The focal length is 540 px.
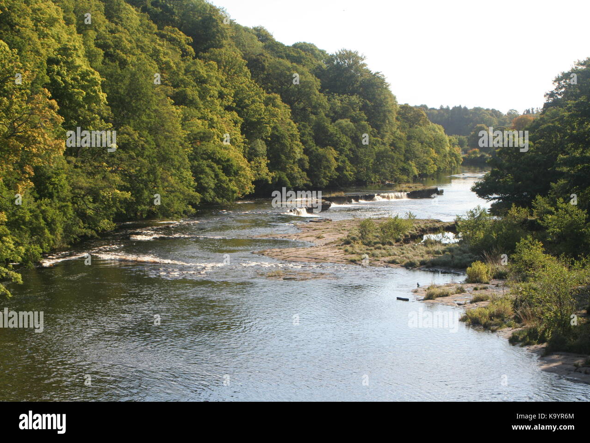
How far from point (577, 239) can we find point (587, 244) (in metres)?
0.44

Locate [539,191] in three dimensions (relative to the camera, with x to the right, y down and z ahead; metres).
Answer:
(18.09, -2.21, 39.70)

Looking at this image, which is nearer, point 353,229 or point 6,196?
point 6,196

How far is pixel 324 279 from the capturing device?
2887cm

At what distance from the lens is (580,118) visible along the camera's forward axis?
25.4m

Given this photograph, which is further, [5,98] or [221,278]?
[221,278]

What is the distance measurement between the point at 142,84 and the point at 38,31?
11065 millimetres

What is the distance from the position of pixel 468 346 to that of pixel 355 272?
12796 millimetres

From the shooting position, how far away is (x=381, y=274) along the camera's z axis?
99.7 ft

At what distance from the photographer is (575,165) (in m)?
24.2

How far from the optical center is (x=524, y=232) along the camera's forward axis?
3227 cm

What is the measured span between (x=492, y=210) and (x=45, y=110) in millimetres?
33190

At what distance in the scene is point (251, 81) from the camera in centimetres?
7821

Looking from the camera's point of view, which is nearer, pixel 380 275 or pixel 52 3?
pixel 380 275

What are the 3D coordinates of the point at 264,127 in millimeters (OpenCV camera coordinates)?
(-4070, -12742, 72638)

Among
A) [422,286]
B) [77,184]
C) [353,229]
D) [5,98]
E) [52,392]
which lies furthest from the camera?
[353,229]

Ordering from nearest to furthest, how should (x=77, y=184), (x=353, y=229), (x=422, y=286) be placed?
1. (x=422, y=286)
2. (x=77, y=184)
3. (x=353, y=229)

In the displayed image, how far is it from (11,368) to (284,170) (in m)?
62.3

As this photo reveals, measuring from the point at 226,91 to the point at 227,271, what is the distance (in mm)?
44543

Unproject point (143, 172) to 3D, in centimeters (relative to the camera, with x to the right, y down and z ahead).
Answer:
(-1202, -390, 4254)

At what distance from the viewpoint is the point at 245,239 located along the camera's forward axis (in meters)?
40.8

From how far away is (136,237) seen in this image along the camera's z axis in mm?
39817

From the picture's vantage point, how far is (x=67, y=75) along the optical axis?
113 ft
